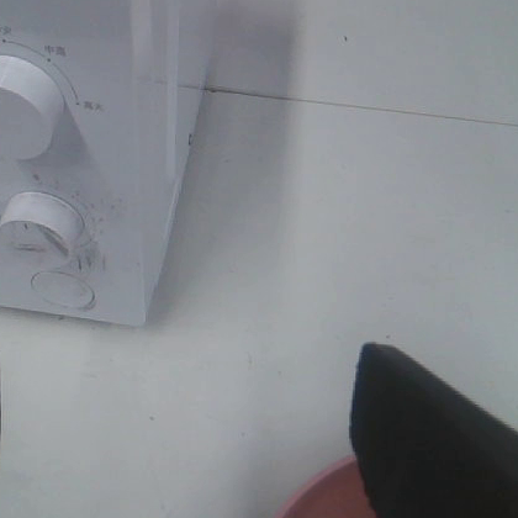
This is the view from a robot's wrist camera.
Query: Looking at this photo, which direction (right or left) should the gripper shift to line up with the round button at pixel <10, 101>?
[A] left
[B] right
Result: [A]
Query: Which direction in the image should the numbered dial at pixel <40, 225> move to be in line with the gripper? Choose right or left.
[A] right
[B] left
Result: [A]
Query: The spot occupied by the numbered dial at pixel <40, 225> is where the pink plate at pixel <328, 512> needs to end up; what move in the camera's left/right, up/down and forward/back directions gets it there?
[A] 13.5 centimetres to the right, then 14.0 centimetres up, then 2.6 centimetres back
[B] 13.5 centimetres to the right, then 14.0 centimetres down, then 2.6 centimetres back
[C] 13.5 centimetres to the left, then 14.0 centimetres down, then 2.6 centimetres back
[D] 13.5 centimetres to the left, then 14.0 centimetres up, then 2.6 centimetres back
Result: [D]
Query: i'm wondering: would 20 centimetres forward leave the fingertips short of the round button?
[A] Yes
[B] No
Result: [B]
Query: To drag the round button across to the numbered dial, does it go up or down in the image?
[A] down
[B] up
Result: [A]
